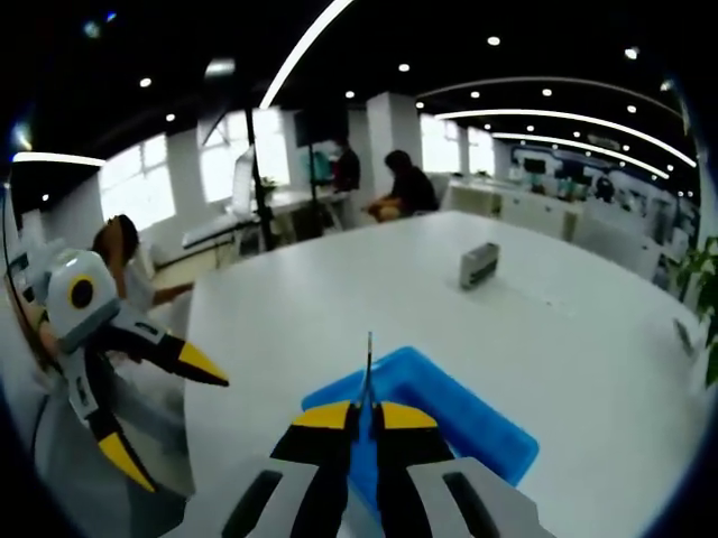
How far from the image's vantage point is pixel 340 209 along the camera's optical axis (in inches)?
90.16

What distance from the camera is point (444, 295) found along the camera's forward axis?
0.413m

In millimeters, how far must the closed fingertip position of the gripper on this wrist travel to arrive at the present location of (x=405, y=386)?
131

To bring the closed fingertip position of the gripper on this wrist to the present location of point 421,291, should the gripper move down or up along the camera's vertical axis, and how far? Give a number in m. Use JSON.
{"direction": "up", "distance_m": 0.052}

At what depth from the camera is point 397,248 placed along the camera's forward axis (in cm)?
64.5

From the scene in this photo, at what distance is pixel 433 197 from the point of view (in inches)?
76.04

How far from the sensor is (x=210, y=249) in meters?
3.474

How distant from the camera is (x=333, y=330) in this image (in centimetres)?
35.1

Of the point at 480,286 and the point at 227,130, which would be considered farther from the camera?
the point at 227,130

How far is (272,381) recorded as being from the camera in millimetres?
264

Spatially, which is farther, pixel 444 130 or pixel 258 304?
pixel 444 130

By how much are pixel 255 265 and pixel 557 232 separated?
2.373m

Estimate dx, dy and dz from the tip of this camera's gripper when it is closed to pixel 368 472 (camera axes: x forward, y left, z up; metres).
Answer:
(0.034, -0.002, -0.098)

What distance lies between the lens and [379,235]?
2.480ft

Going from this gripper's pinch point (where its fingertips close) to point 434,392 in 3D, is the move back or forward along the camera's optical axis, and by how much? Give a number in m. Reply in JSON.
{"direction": "forward", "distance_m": 0.080}

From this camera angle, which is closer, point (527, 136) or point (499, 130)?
point (527, 136)

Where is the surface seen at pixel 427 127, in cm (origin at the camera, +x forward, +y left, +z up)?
(395.9, -134.9, 326.5)

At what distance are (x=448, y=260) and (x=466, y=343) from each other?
11.54 inches

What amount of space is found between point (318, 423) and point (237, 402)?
22.0cm

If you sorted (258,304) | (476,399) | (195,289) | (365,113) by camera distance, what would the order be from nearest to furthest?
(476,399), (258,304), (195,289), (365,113)

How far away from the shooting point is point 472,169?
4858mm

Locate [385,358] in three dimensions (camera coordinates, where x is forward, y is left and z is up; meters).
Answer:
(0.224, -0.023, -0.070)

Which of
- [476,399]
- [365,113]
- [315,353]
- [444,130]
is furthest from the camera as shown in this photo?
[444,130]

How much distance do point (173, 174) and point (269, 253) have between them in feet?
12.402

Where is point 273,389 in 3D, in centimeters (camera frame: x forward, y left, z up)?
(25.3, 10.6, -12.3)

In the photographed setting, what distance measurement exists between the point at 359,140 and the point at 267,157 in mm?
1708

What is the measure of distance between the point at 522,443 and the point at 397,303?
303 mm
